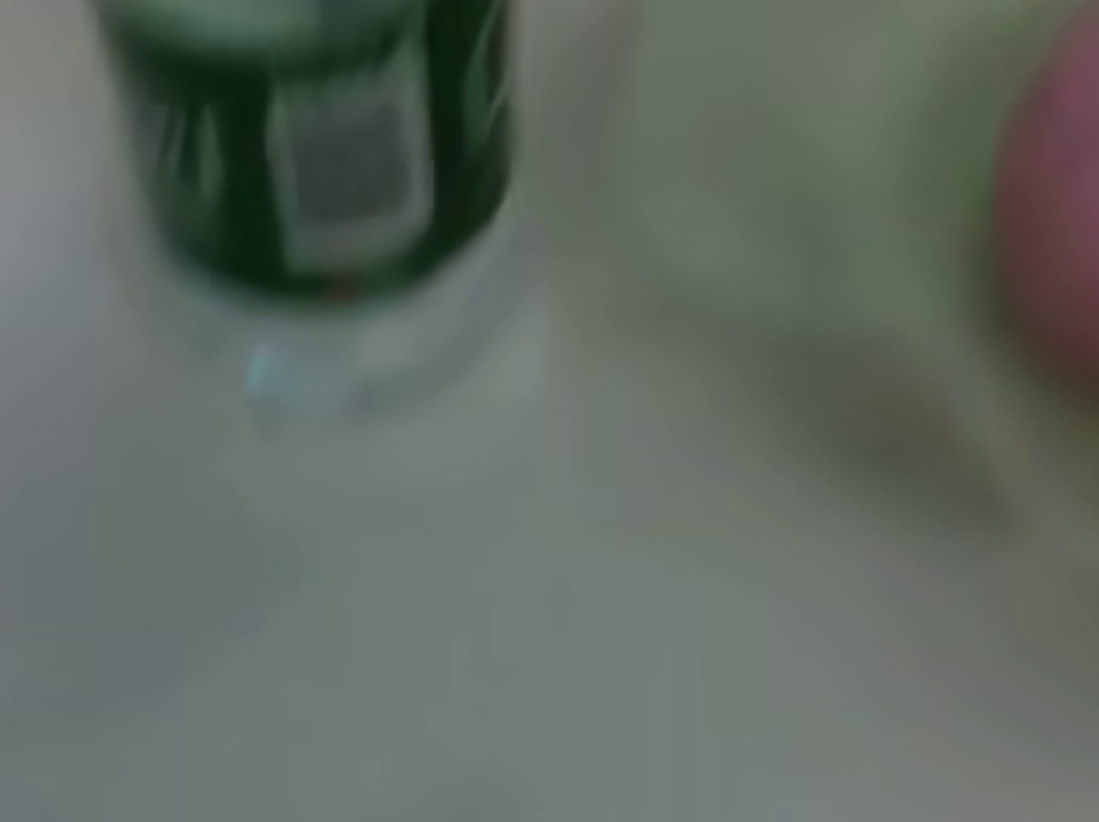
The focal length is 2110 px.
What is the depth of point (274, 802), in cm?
31.7
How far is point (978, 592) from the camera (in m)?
0.321
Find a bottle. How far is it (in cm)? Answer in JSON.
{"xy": [302, 29], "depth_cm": 27.3}
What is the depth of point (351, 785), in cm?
31.7
